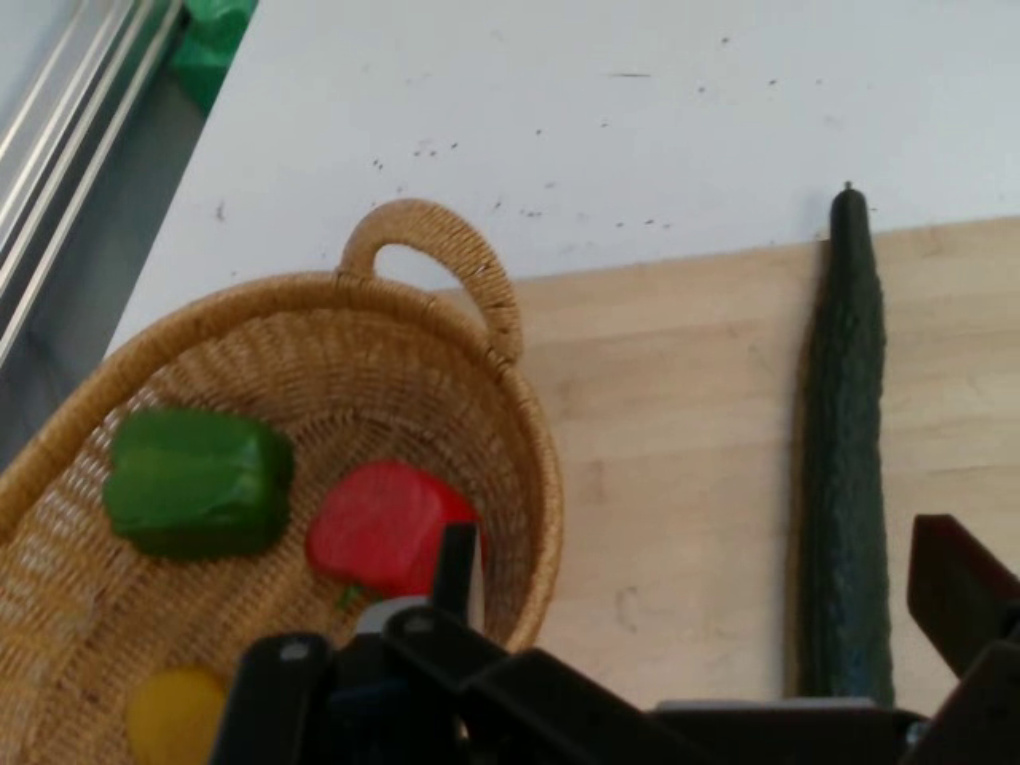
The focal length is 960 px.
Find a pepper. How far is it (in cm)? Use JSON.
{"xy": [196, 486], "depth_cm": 45.8}
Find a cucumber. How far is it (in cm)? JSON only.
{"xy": [845, 657], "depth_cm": 40.5}
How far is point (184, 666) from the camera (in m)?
0.442
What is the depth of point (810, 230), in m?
0.567
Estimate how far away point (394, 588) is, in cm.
42.3
